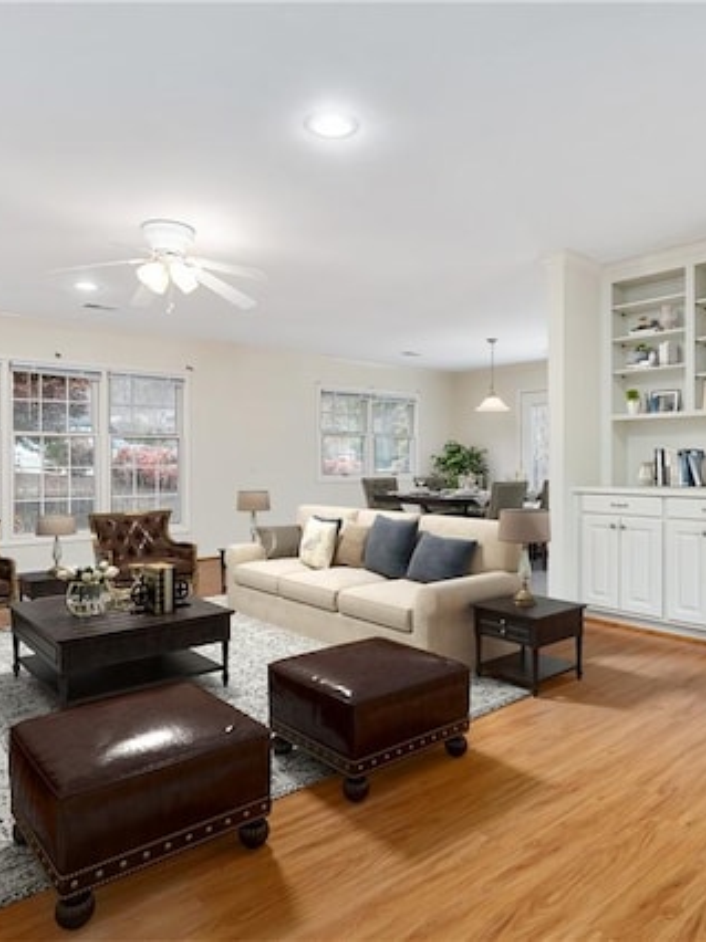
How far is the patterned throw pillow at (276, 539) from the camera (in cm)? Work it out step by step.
Edges: (256, 533), (302, 533)
True span: about 36.1 cm
Span in pixels = 302 - 256 = 46 px
Focal length: about 690 px
Distance = focal length * true span / span in pixels = 690 * 36.1 / 46 = 541.5 cm
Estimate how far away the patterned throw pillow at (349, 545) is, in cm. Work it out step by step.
Edges: (355, 522), (347, 566)
True span: about 32.1 cm
Span in pixels = sqrt((355 - 347)^2 + (566 - 522)^2) = 45 px
Distance = focal length * true span / span in pixels = 690 * 32.1 / 45 = 492.2 cm
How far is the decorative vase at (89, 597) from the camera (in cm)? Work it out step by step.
Edges: (65, 598), (108, 598)
True span: about 22.7 cm
Span in pixels = 108 - 65 = 43 px
Distance = focal length * true span / span in pixels = 690 * 22.7 / 43 = 364.3 cm
